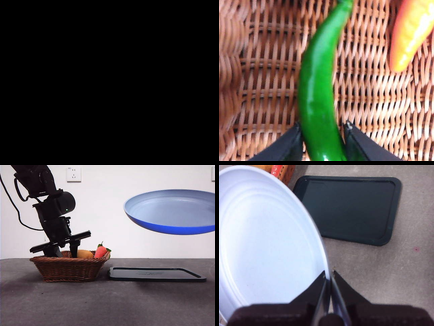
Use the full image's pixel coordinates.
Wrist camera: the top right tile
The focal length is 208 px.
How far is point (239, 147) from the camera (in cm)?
13.1
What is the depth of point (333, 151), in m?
0.091
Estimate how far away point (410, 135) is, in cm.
16.2
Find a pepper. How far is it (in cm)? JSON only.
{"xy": [320, 113], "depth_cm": 11.0}
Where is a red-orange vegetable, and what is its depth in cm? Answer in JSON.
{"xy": [419, 14], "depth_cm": 14.1}
